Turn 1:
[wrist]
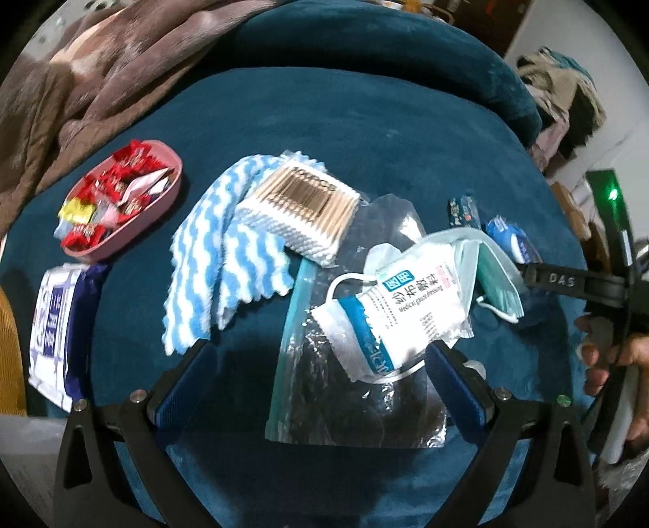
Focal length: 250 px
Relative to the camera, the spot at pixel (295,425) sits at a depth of 0.127 m.
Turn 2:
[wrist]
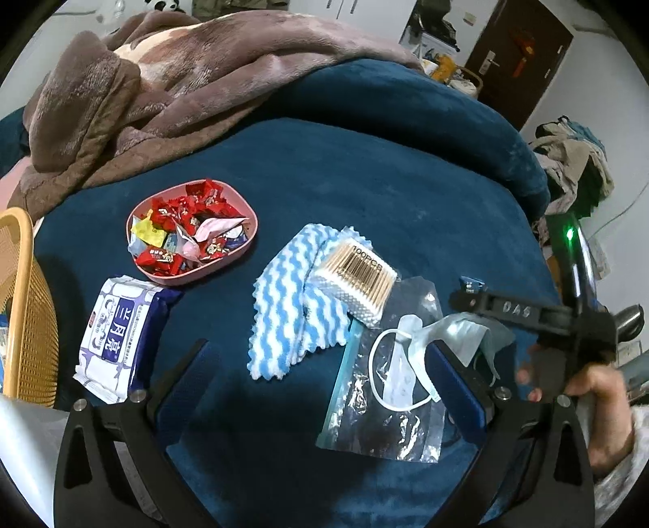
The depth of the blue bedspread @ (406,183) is 0.416 m.
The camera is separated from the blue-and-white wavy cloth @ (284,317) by 0.186 m.
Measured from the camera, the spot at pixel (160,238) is 0.215 m away.
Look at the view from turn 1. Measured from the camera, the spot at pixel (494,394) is 0.061 m away.
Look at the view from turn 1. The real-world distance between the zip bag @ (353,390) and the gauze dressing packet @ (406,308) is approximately 0.059 m.
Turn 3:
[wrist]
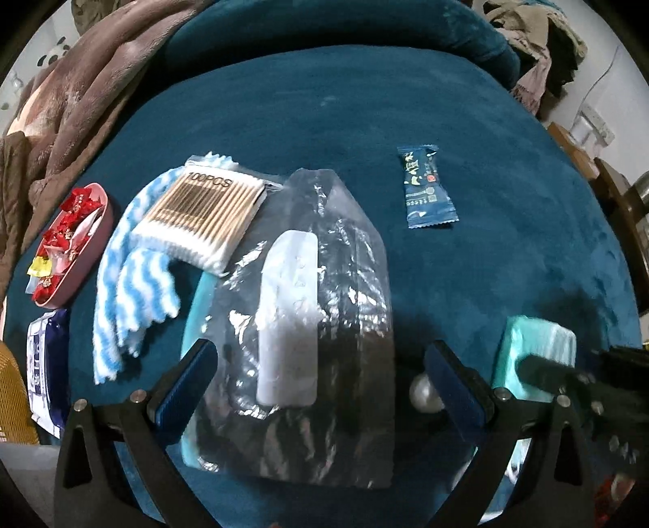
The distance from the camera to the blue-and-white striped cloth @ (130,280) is 0.112 m.
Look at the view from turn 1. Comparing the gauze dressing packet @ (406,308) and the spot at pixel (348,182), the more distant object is the spot at pixel (348,182).
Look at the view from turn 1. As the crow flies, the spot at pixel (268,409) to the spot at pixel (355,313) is 0.078 m.
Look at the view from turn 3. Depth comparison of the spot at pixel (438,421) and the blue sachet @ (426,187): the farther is the blue sachet @ (426,187).
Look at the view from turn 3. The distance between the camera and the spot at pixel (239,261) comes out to 0.146 m.
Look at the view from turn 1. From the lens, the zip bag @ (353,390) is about 0.140 m away.
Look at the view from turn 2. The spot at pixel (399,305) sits 0.250 m from the camera.
